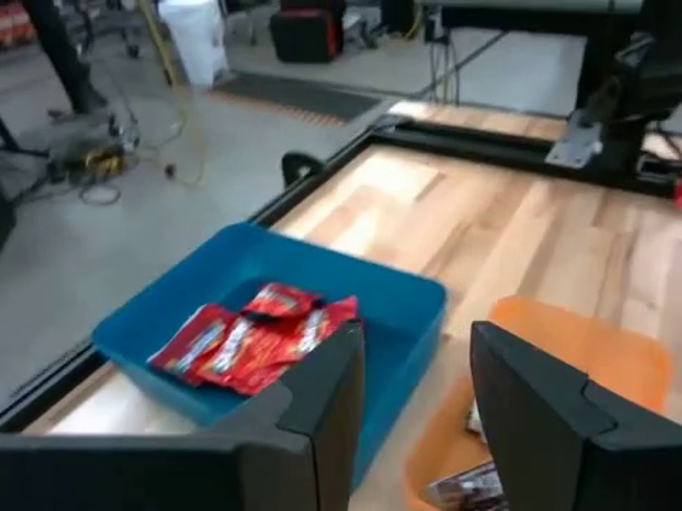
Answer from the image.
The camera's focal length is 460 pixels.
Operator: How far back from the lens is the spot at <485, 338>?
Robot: 93 millimeters
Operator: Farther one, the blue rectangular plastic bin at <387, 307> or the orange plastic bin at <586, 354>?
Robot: The blue rectangular plastic bin
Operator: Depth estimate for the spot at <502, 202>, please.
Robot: 584 millimeters
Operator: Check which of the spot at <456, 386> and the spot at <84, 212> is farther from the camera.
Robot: The spot at <84, 212>
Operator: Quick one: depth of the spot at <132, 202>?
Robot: 2594 millimeters
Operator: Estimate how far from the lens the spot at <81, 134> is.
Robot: 3259 millimeters
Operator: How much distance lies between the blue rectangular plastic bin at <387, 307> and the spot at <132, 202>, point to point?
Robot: 2480 millimeters
